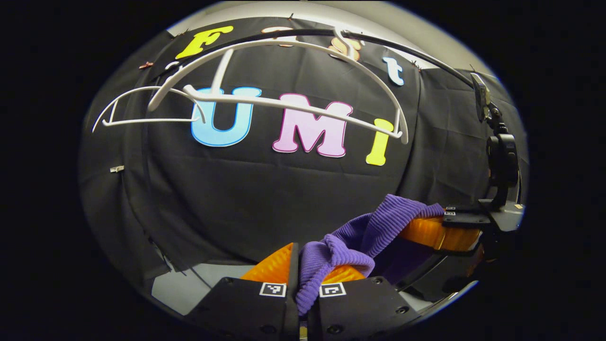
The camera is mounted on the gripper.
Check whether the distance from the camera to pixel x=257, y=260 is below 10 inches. no
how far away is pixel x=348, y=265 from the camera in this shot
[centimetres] 9.1 centimetres
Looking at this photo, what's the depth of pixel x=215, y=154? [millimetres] 525 millimetres
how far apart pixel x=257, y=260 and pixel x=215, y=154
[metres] 0.688 metres
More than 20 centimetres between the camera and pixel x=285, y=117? yes
